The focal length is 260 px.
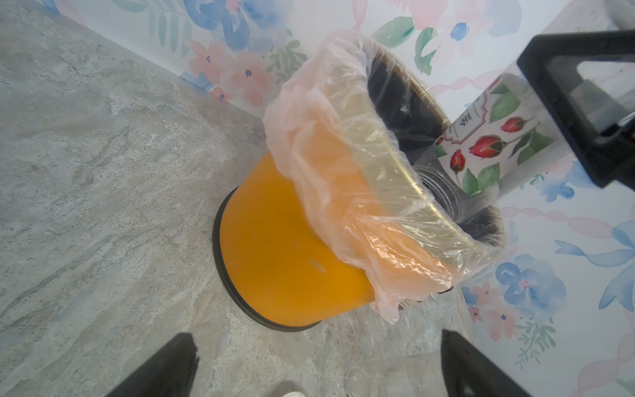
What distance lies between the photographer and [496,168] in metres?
0.157

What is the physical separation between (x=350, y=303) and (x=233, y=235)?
15.4cm

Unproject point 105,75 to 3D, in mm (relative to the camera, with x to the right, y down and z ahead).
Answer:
(-290, -158, 349)

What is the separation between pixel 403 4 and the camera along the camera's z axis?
0.404 m

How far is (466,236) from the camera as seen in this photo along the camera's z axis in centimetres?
17.2

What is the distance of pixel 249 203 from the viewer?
0.288m

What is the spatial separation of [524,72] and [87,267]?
372 millimetres

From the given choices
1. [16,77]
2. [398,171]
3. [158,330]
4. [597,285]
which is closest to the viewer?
[398,171]

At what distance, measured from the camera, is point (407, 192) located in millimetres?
160

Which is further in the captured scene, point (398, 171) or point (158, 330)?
point (158, 330)

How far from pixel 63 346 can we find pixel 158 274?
8.6 cm

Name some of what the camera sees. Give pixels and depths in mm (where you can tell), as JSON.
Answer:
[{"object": "tall slim clear jar", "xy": [389, 386]}, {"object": "orange bin", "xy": [286, 249], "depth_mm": 246}, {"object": "squarish labelled jar", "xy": [484, 150], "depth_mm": 160}]

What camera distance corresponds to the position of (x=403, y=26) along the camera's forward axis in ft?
1.410

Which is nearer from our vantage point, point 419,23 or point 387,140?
point 387,140

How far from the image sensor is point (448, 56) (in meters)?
0.478

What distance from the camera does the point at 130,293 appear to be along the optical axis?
26.0cm

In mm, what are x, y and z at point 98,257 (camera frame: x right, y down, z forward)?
(-219, 55, 257)

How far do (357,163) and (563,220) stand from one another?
0.772 meters
